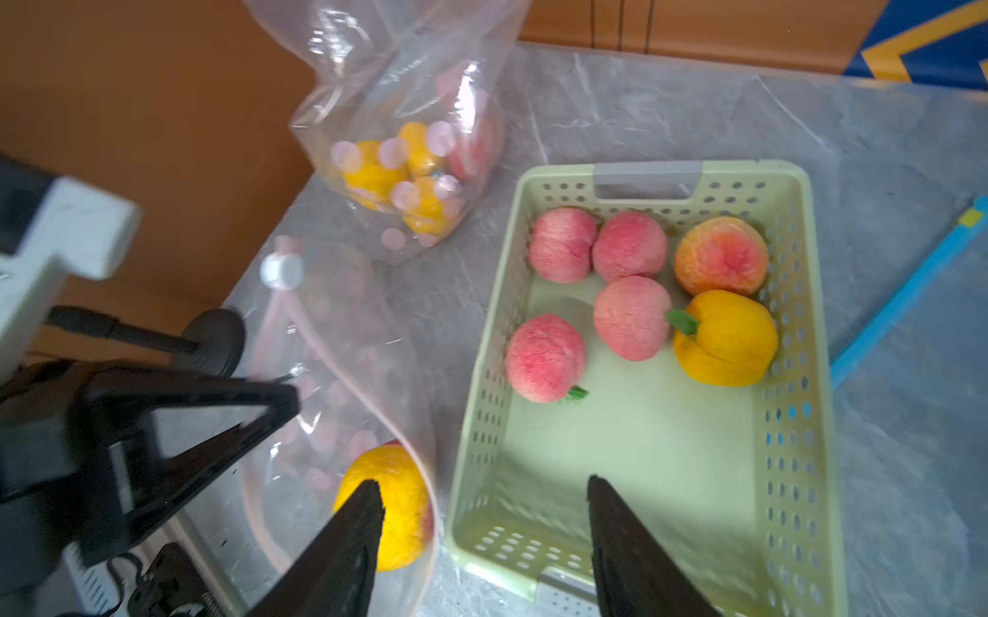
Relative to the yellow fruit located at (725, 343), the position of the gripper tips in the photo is lower.
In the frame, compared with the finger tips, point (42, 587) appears lower.
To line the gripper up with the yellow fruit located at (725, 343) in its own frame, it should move 17 cm to the right and 4 cm down.
